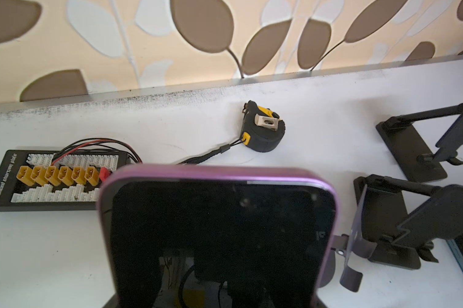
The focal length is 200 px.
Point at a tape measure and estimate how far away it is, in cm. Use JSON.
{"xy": [263, 126], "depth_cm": 29.0}
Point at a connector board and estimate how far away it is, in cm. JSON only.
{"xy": [31, 185], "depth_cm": 23.5}
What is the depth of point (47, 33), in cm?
25.8
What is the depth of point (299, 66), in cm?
42.4
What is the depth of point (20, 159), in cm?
24.1
